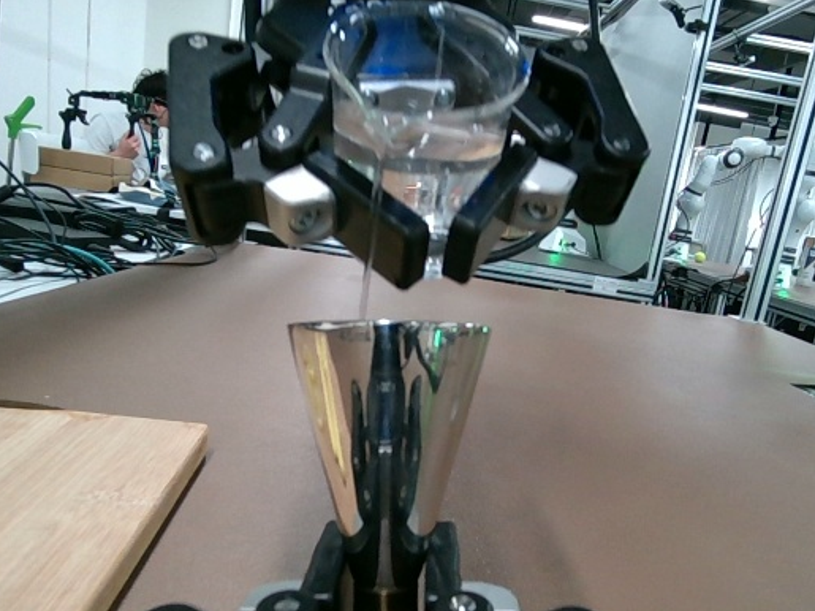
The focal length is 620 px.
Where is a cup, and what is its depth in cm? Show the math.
Position in the image: (428, 75)
Edge pixels: (332, 101), (498, 161)
Size in the image = sqrt((498 - 332)^2 + (161 - 101)^2) = 177 px
Actual size: about 5.4 cm
Distance from the camera = focal length * actual size / size in the image = 620 * 5.4 / 177 = 18.9 cm
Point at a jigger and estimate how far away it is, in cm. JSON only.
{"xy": [388, 387], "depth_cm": 11.0}
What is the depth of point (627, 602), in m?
0.289
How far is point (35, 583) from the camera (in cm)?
21.7
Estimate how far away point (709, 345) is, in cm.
100.1
